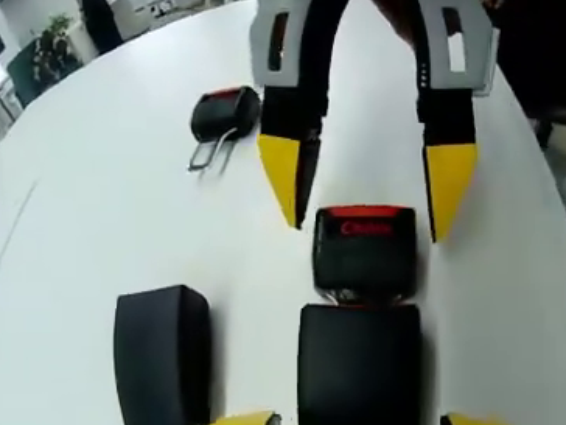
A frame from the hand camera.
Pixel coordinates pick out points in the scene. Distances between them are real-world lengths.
Straight-line distance, pixel 272,333 to pixel 294,83: 12.1 cm.
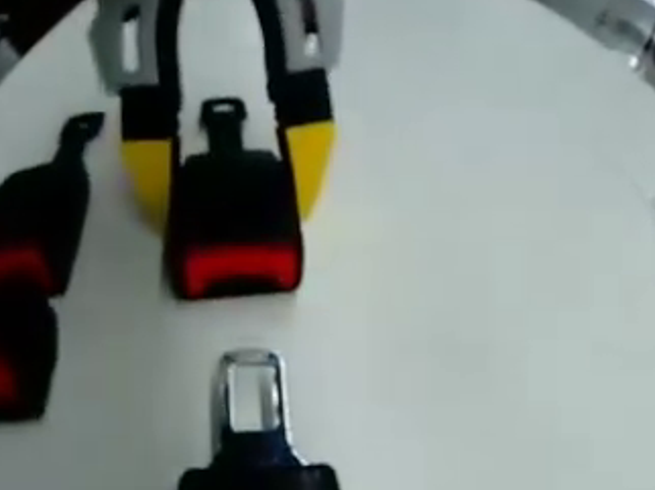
Straight-line distance, pixel 397,135 to pixel 283,472: 23.5 cm.
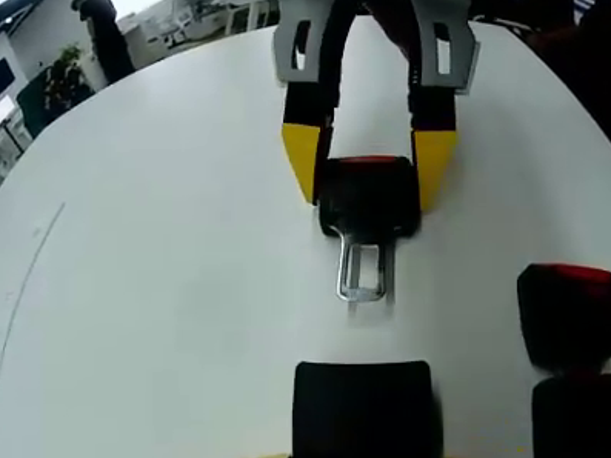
Straight-line distance, pixel 473,283 to pixel 327,199: 8.7 cm.
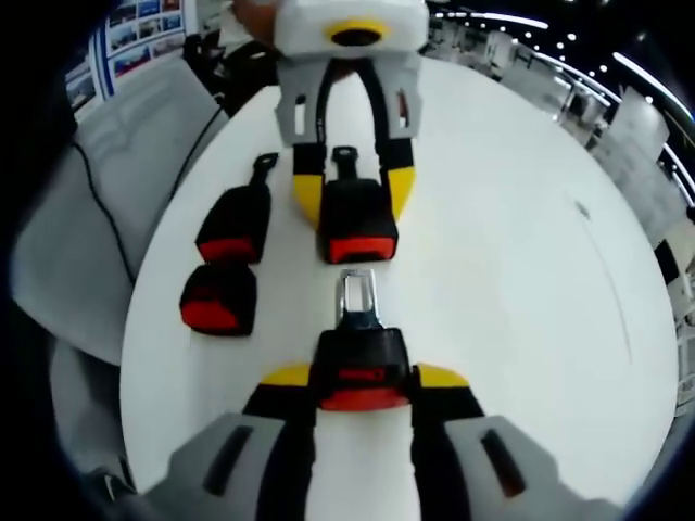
Straight-line distance, pixel 255,423 to pixel 432,202: 22.3 cm.
